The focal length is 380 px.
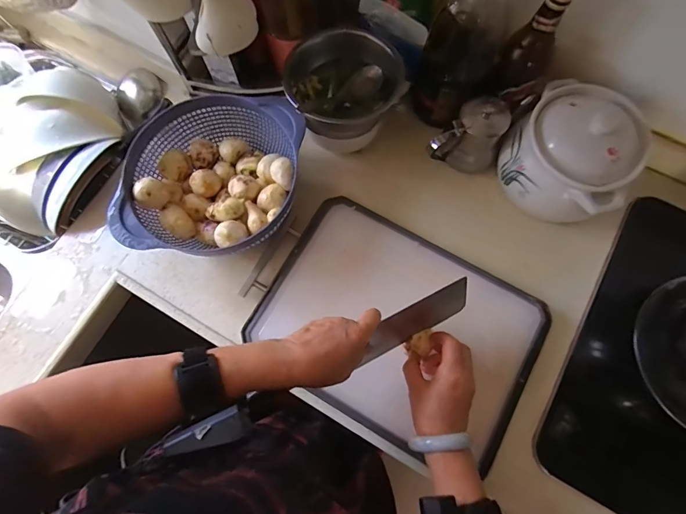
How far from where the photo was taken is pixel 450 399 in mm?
415

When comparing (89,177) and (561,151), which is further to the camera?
(89,177)

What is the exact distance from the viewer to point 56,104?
23.82 inches

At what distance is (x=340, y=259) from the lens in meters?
0.57

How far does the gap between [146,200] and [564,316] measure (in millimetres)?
614

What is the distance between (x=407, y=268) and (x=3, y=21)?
2.865 feet

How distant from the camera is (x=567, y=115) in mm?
495

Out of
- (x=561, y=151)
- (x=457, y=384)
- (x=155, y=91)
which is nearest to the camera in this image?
(x=457, y=384)

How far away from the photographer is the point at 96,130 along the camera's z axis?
61.9cm

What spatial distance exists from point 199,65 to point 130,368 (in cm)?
50.7

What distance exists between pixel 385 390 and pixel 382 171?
1.120ft

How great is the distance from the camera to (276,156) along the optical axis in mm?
547

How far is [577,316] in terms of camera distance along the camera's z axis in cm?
55.3

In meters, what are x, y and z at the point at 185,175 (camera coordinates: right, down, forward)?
(-0.240, -0.124, 0.578)

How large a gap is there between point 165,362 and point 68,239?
406 mm

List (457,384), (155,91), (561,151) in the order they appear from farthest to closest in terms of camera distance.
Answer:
(155,91)
(561,151)
(457,384)

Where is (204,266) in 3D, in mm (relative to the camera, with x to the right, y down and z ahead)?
(-216, 15, 591)

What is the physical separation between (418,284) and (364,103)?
0.914 feet

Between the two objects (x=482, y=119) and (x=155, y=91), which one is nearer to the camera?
(x=482, y=119)

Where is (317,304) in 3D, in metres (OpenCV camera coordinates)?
(-0.038, 0.070, 0.560)

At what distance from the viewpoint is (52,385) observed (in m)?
0.31

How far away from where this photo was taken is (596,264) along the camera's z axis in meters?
0.57
